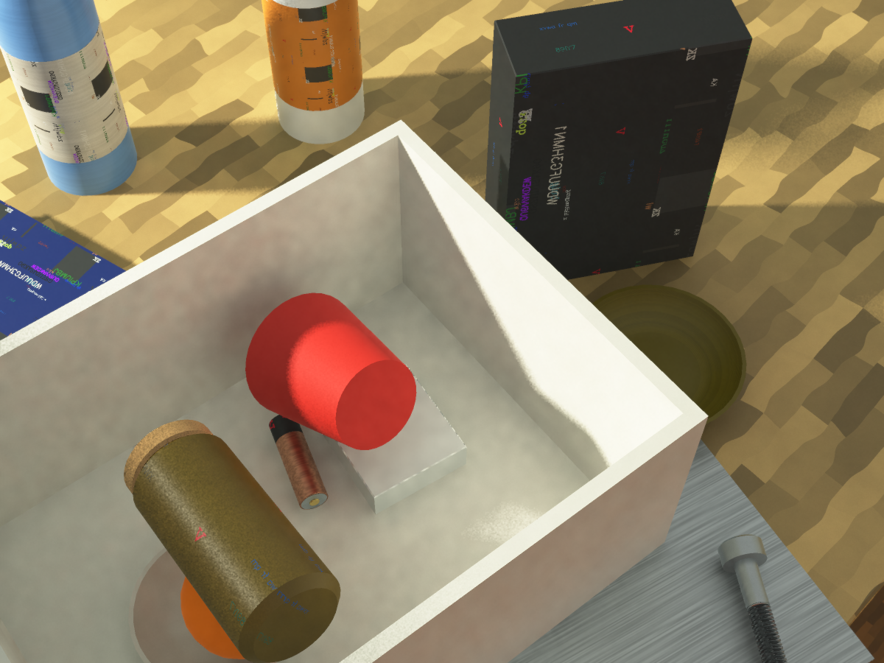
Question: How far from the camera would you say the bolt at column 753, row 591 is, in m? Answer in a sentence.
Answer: The camera is separated from the bolt at column 753, row 591 by 0.832 metres.

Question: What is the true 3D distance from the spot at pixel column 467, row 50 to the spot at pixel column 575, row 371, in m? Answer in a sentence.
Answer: The spot at pixel column 575, row 371 lies at a distance from the spot at pixel column 467, row 50 of about 0.439 metres.

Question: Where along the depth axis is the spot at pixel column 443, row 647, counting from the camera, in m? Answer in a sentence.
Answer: The spot at pixel column 443, row 647 is at a depth of 0.713 metres.

